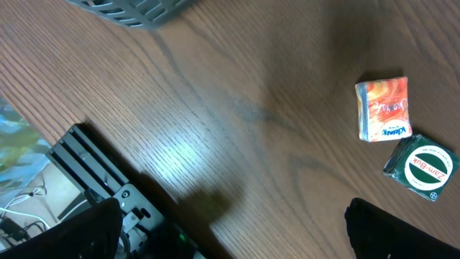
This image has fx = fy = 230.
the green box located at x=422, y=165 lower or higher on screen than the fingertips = higher
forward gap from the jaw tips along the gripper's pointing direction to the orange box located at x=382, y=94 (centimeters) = 19
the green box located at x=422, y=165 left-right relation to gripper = right
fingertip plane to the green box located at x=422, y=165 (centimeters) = 16
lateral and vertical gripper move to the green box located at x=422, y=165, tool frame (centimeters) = right by 23; down by 9
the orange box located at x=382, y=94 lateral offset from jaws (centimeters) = right by 18
